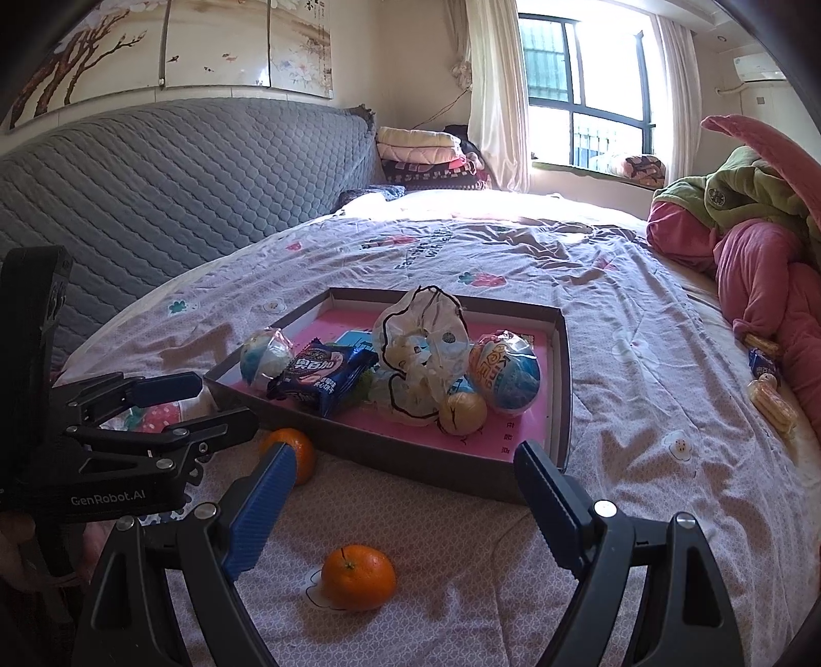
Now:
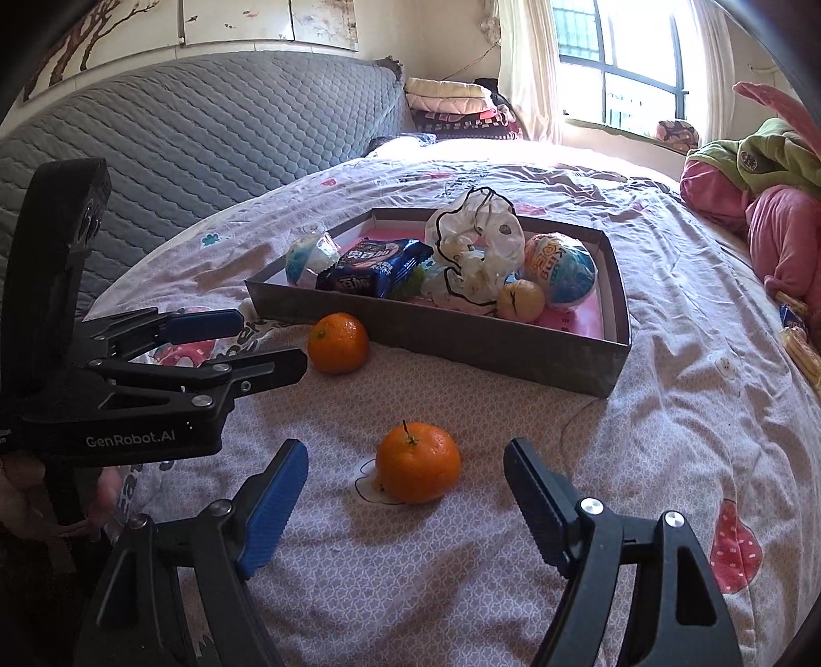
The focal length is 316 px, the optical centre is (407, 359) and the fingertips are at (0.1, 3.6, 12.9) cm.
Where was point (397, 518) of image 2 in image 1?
[343, 622]
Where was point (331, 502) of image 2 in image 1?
[287, 605]
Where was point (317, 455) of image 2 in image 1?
[274, 562]
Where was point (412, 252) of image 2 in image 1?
[356, 362]
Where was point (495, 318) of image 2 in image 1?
[432, 443]
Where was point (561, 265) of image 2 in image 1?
[504, 375]
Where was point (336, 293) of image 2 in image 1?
[284, 405]
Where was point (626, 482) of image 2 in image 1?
[554, 592]
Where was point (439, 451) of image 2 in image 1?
[373, 575]
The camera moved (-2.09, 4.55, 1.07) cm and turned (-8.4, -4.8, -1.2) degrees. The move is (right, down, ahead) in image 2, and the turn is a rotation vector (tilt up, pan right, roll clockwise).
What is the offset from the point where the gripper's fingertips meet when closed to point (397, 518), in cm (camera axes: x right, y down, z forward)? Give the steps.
Match in image 1: (343, 622)
Lens distortion: too large to triangulate
Depth by eye ≈ 12.8 cm
Right of the camera ≈ -0.4 cm
Down from the camera ≈ 7.1 cm
Offset = (right, down, depth) − fingertips = (-0.4, 7.1, 12.8) − (0.1, 3.6, 12.9) = (-0.5, 3.5, -0.1) cm
Is that point where the fingertips would close? no
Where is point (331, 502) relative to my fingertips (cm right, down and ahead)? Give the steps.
Match in image 1: (287, 605)
Lens distortion: too large to triangulate
Depth by eye ≈ 13.6 cm
Right of the camera ≈ -3.6 cm
Down from the camera ≈ 6.8 cm
Offset = (right, down, depth) − fingertips = (-3.6, 6.8, 13.6) − (0.1, 3.6, 12.9) = (-3.7, 3.2, 0.7) cm
Is that point where the fingertips would close? no
